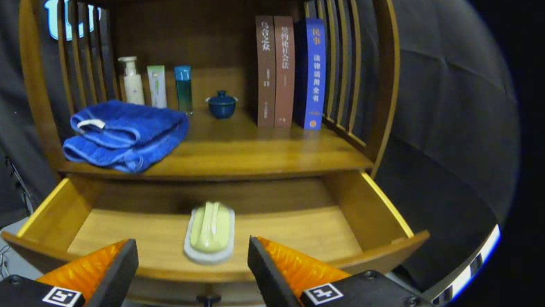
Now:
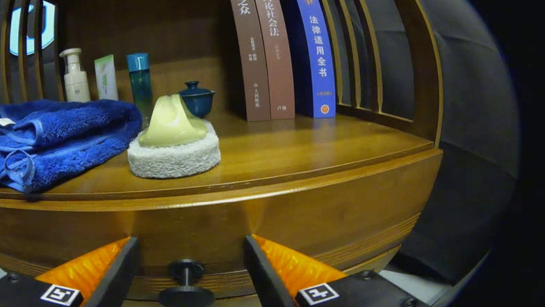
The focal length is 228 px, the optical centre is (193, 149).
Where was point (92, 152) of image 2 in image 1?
[164, 148]
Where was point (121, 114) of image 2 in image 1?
[177, 121]
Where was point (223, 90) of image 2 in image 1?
[244, 93]
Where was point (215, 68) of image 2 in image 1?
[239, 76]
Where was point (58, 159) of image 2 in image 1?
[149, 154]
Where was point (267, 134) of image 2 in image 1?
[269, 141]
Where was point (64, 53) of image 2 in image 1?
[124, 60]
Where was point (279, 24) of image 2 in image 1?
[289, 59]
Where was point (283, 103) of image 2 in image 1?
[283, 116]
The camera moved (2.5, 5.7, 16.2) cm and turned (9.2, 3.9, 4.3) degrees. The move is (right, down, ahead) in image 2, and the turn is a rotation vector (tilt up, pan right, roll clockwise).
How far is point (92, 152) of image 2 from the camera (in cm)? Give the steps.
In image 1: (164, 148)
Lens distortion: too large to triangulate
Estimated depth ≈ 19.9 cm
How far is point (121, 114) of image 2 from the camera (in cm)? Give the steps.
In image 1: (177, 121)
Lens distortion: too large to triangulate
Estimated depth ≈ 25.0 cm
